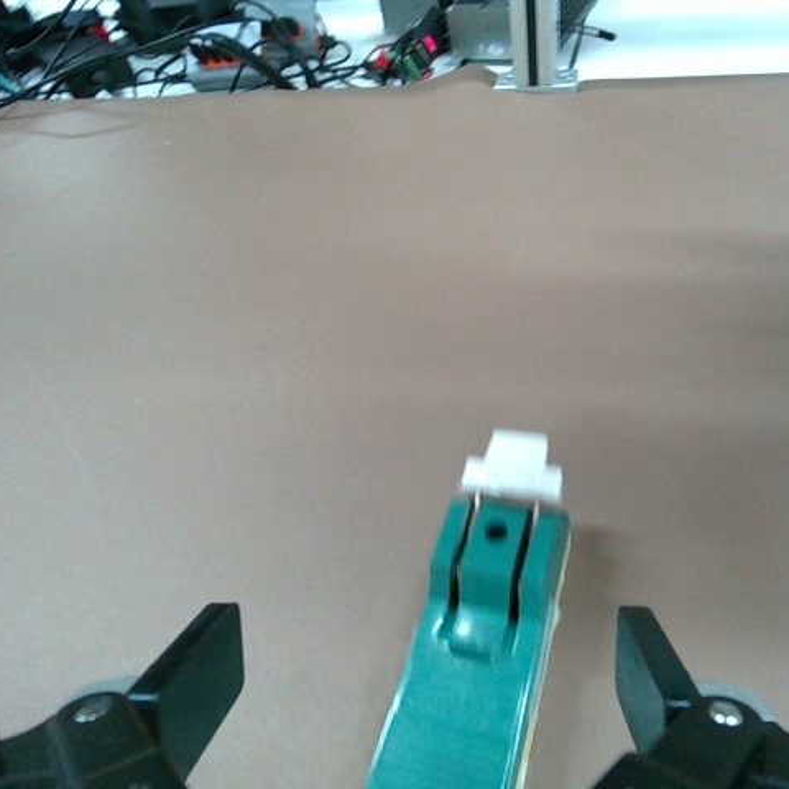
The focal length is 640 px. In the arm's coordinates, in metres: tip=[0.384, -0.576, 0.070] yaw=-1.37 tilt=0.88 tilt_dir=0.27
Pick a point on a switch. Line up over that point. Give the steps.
Switch: at (480, 658)
Going straight down, the gripper lands at: (453, 714)
Offset right in the image ≈ 0.009 m
Offset up in the image ≈ 0.018 m
Image right, in the arm's axes = (cos(yaw), sin(yaw)) = (cos(-1.37), sin(-1.37)) = (0.199, -0.980)
Image up, in the arm's axes = (-sin(yaw), cos(yaw)) = (0.980, 0.199)
Move = offset right · image right + offset up · image up = 0.009 · (0.199, -0.980) + 0.018 · (0.980, 0.199) = (0.019, -0.005) m
Target = tip + move = (0.384, -0.576) + (0.019, -0.005) = (0.403, -0.581) m
Distance to move = √(0.019² + (-0.005)²) = 0.01965 m
Lined up already (within 0.02 m)? 0.01965 < 0.02, so yes
